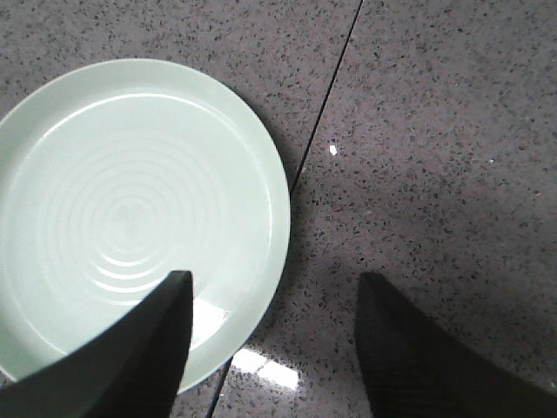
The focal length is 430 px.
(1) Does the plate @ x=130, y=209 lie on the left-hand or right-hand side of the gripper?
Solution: Left, that's it.
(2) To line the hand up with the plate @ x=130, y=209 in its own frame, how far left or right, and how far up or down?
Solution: You'd move 3.1 in to the left and 0.9 in down.
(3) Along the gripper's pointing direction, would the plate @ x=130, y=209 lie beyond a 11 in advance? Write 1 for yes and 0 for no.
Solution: 0
